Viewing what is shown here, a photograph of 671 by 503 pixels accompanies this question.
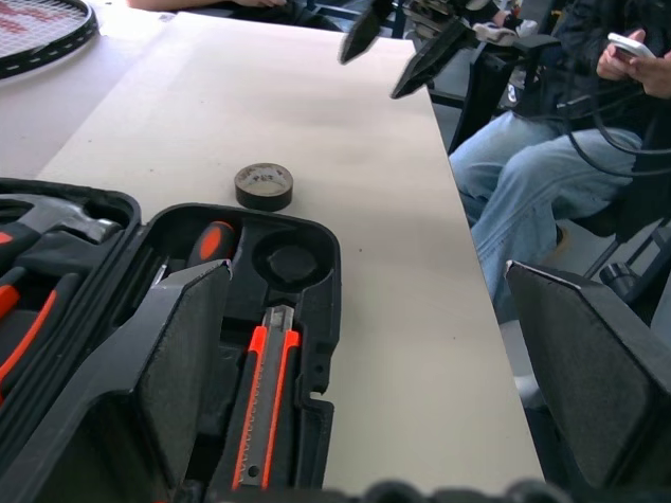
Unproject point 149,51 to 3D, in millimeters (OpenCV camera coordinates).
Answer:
(-259, -280, 577)

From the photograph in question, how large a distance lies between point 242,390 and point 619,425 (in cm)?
19.1

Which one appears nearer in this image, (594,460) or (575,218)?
(594,460)

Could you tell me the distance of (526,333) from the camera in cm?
9.6

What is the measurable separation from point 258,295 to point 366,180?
0.187 metres

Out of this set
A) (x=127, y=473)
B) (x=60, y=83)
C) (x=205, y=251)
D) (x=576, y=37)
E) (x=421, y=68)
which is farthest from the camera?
(x=576, y=37)

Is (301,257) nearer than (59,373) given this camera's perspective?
No

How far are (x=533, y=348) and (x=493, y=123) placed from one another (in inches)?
42.77

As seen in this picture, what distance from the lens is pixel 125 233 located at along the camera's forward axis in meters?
0.286

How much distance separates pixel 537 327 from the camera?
0.090m

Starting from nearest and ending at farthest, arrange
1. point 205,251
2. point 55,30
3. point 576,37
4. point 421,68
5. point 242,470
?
point 242,470, point 205,251, point 421,68, point 55,30, point 576,37

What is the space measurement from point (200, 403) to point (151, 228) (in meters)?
0.239

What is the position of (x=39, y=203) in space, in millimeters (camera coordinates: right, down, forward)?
(-217, -35, 302)

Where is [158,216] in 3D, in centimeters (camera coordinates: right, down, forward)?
(-12.9, -2.5, 30.2)

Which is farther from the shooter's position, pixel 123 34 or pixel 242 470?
pixel 123 34

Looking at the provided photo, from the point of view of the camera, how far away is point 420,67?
0.373m

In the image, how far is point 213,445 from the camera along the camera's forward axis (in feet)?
0.707

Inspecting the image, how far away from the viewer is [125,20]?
64.9 cm

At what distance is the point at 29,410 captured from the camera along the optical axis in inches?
7.84

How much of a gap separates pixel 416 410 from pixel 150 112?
0.415 m

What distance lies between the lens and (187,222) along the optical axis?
1.033 feet

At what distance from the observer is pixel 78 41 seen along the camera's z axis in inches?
21.82

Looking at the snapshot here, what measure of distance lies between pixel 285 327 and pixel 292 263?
59 mm
